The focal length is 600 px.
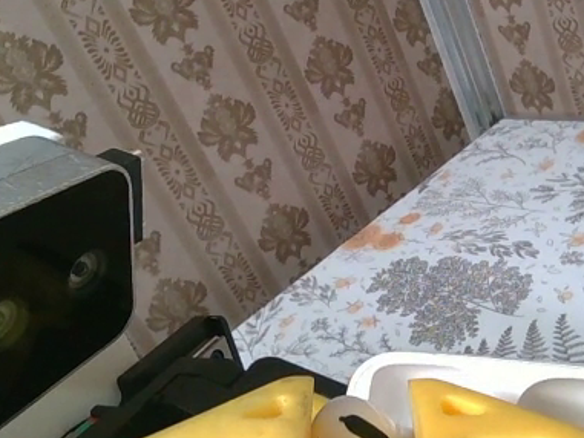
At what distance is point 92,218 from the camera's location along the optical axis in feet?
0.38

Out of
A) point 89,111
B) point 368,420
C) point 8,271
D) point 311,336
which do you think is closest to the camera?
point 368,420

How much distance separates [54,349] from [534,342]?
35.2 cm

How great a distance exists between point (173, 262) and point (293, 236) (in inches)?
5.48

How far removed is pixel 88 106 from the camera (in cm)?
57.1

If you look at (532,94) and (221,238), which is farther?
(532,94)

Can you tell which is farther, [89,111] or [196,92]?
[196,92]

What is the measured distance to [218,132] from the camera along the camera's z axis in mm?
635

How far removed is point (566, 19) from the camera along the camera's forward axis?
0.62 metres

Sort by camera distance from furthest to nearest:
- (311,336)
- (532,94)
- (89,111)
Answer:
1. (532,94)
2. (89,111)
3. (311,336)

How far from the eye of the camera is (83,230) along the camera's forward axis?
115 millimetres

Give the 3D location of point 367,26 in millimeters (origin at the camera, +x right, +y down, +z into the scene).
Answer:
(90, -230, 698)

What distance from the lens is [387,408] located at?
110 millimetres

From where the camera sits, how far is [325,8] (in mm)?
669

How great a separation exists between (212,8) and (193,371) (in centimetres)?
52.6

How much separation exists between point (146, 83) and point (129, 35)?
1.84 inches

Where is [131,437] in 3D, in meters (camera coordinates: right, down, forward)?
(-0.035, 0.048, 0.139)

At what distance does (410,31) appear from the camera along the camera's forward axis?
72.9 cm

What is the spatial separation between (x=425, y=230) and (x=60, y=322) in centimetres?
50.1

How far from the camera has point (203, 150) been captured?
63.0 centimetres

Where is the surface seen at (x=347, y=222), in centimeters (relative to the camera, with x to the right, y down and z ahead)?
(6.8, 0.4, 72.8)

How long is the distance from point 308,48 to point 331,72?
4.0cm
